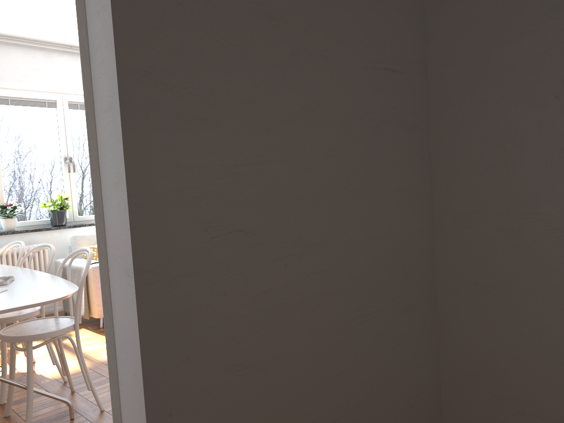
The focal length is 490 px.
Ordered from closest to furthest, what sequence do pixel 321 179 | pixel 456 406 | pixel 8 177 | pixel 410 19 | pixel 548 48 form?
pixel 321 179 < pixel 548 48 < pixel 410 19 < pixel 456 406 < pixel 8 177

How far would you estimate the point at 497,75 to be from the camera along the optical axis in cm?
147

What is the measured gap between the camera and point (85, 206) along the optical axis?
229 inches

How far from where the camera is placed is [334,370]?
1297 millimetres

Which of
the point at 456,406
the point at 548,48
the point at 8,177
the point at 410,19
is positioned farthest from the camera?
the point at 8,177

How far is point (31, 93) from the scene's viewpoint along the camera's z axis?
5.37 meters

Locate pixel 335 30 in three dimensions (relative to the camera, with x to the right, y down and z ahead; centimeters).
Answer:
(14, -50, 129)

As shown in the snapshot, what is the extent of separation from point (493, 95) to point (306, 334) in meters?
0.93

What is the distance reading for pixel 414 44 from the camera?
5.17 ft

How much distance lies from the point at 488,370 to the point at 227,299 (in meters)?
1.00

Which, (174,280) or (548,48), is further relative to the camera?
(548,48)

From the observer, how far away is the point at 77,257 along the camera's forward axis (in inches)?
203

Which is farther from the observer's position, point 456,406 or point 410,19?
point 456,406

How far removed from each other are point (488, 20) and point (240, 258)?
1.08 meters

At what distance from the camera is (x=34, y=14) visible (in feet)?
14.5

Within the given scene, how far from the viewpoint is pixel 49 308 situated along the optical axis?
5283 millimetres

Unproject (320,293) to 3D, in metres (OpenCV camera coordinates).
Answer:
(0.10, 0.19, 1.26)

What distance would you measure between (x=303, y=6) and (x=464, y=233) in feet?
2.88

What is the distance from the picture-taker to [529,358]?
1.49 meters

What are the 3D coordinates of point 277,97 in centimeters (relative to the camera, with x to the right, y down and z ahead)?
(-1, -29, 115)

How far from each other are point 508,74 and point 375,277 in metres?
0.72

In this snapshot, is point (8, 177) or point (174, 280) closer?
point (174, 280)

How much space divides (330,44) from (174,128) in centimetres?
55
